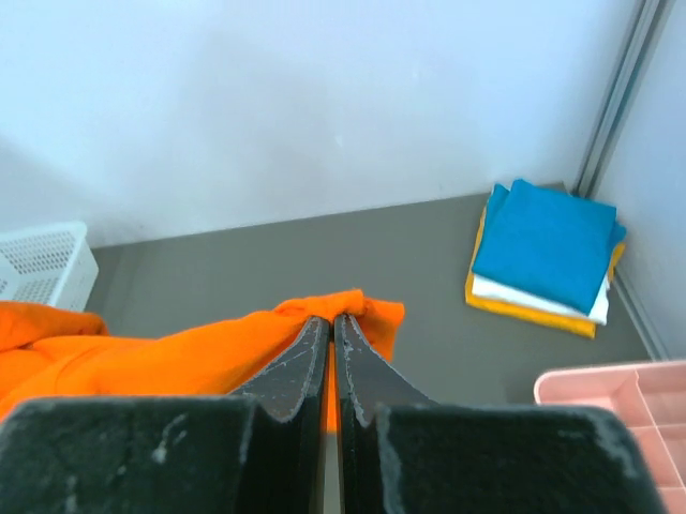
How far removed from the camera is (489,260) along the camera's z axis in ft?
1.946

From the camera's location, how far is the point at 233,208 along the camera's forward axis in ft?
2.661

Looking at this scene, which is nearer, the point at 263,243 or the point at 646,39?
the point at 646,39

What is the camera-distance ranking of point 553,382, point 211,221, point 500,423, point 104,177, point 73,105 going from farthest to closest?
point 211,221 → point 104,177 → point 73,105 → point 553,382 → point 500,423

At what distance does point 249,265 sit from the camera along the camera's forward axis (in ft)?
2.572

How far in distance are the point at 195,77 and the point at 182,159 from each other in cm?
15.7

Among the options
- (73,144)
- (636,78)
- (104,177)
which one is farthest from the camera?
(104,177)

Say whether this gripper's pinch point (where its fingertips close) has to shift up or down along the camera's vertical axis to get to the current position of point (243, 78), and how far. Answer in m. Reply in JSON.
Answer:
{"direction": "up", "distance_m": 0.284}

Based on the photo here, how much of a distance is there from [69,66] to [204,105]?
0.186m

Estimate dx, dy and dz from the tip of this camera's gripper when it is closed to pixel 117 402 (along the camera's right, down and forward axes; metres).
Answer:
(-0.015, -0.008, -0.114)

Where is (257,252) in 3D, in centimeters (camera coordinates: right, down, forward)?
(-16.2, -1.6, 79.9)

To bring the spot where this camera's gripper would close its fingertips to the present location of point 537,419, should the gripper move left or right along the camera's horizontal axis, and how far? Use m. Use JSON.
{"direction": "right", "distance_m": 0.019}

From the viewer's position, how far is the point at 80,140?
2.239 ft

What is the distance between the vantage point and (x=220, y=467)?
0.031 metres

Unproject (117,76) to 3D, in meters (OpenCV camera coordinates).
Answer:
(-0.324, -0.265, 0.598)

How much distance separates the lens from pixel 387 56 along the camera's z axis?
584 mm

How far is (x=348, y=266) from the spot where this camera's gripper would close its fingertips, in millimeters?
593

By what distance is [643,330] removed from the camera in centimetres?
60.3

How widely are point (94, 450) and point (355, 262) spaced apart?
0.713 meters

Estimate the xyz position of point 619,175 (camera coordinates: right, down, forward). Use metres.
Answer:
(0.443, -0.137, 0.667)

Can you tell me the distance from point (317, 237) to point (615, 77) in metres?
0.533

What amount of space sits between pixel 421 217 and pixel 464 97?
0.736 feet

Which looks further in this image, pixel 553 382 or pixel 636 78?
pixel 636 78

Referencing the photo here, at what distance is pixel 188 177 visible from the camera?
2.455ft

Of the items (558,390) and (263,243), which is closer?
(558,390)

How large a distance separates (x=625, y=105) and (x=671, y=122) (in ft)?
0.332

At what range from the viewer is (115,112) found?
0.644 m
